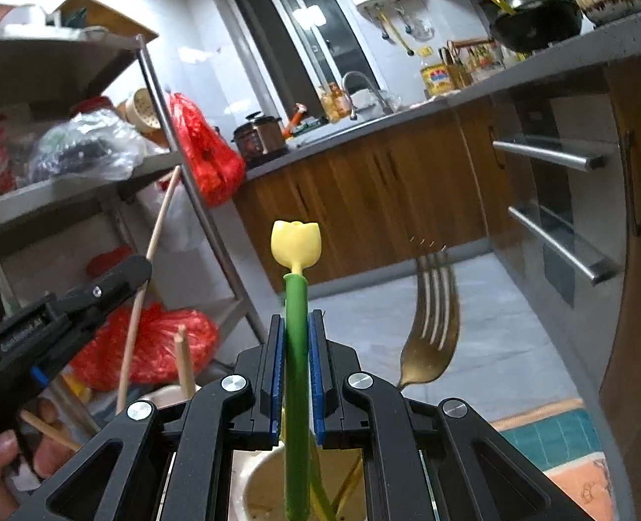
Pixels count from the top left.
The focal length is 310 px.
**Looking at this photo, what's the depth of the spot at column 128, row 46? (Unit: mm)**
About 531 millimetres

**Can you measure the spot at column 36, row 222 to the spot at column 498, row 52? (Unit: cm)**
About 200.9 centimetres

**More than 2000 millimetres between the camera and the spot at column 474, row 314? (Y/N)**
N

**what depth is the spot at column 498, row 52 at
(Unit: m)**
About 1.097 metres

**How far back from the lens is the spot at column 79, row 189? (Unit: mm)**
About 396 millimetres

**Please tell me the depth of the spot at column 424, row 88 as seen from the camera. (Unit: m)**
About 1.566 metres

